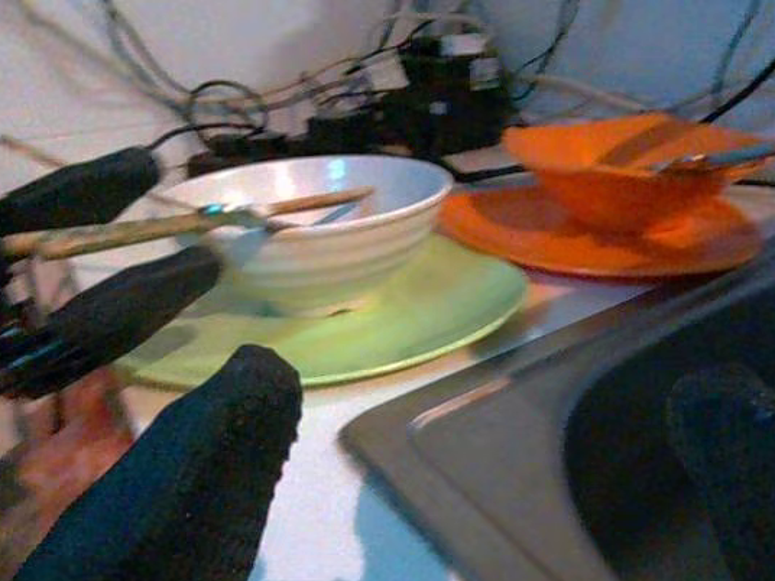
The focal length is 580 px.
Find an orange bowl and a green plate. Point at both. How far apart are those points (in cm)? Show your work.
Orange bowl: pixel (599, 169), depth ≈ 36.0 cm
Green plate: pixel (450, 295), depth ≈ 32.9 cm
Offset in the image plane ≈ 12.3 cm
Depth offset = 36.0 - 32.9 = 3.1 cm
Distance = √(offset in the image plane² + depth offset²) = √(12.3² + 3.1²) = 12.7 cm
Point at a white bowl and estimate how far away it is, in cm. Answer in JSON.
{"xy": [323, 268], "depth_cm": 28.1}
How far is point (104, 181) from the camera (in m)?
0.238
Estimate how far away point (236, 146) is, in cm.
62.2
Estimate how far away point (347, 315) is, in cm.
31.4
